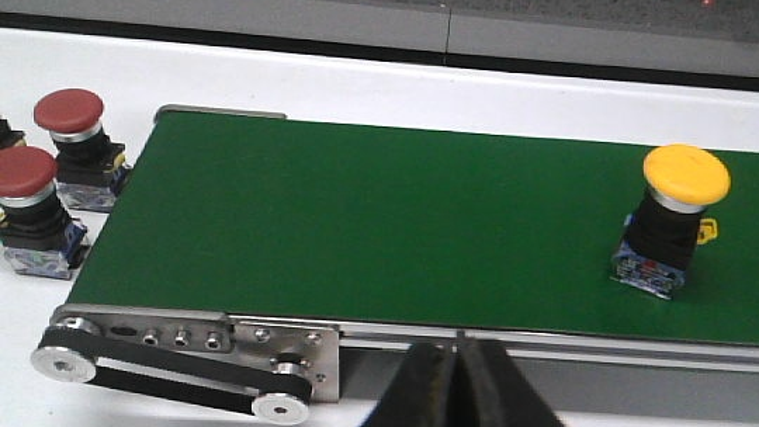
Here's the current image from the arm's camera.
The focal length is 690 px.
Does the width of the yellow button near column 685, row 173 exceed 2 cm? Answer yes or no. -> Yes
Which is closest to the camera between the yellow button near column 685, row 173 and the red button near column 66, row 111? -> The yellow button
